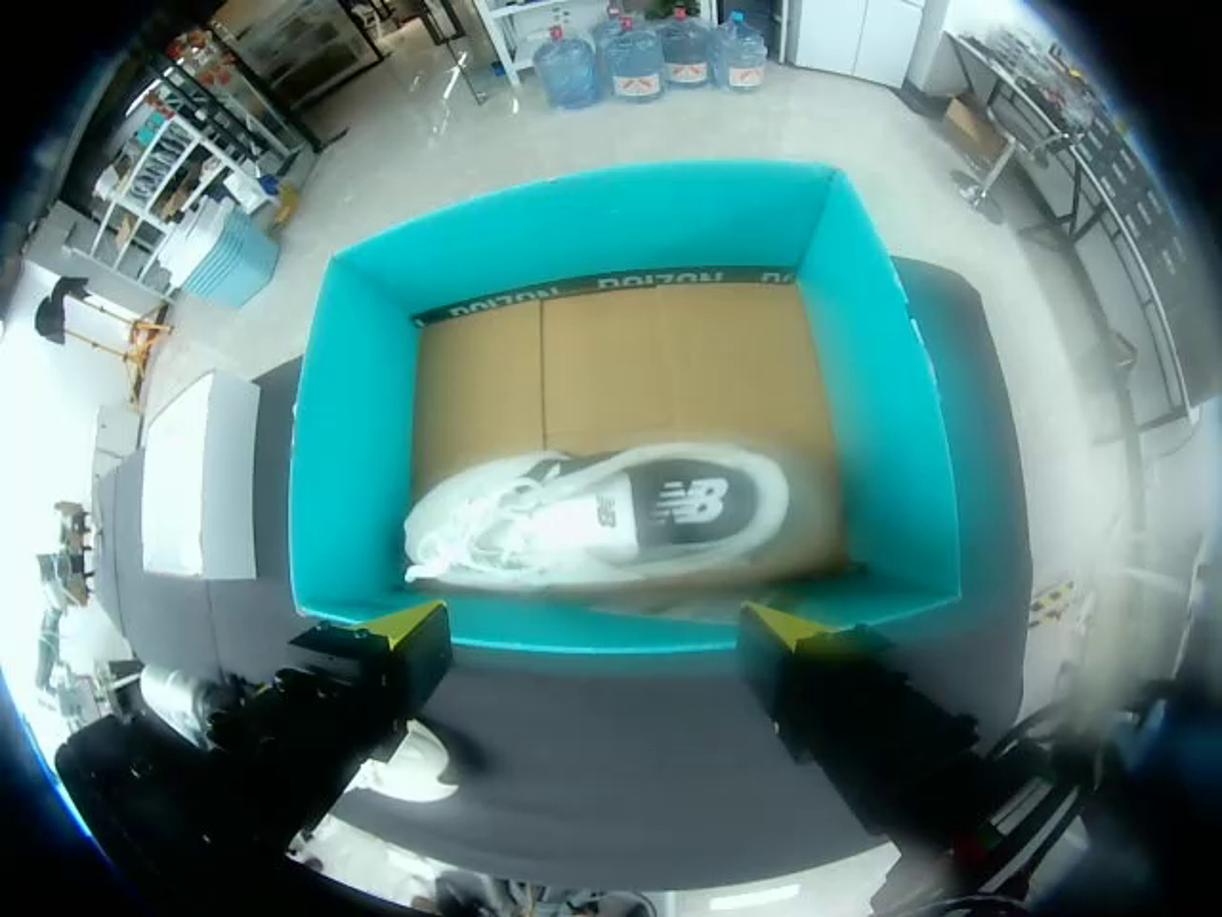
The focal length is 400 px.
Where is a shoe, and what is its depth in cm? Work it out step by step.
Location: (537, 520)
Edge pixels: (595, 454), (603, 586)
Size in pixels = √((603 - 595)² + (586 - 454)²) = 132 px
Real size ≈ 8.1 cm
Depth = focal length × real size / size in pixels = 400 × 8.1 / 132 = 24.5 cm
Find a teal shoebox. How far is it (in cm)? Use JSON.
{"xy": [676, 218], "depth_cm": 25.9}
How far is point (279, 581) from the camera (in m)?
0.395
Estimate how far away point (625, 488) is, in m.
0.238
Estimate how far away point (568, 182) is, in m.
0.220
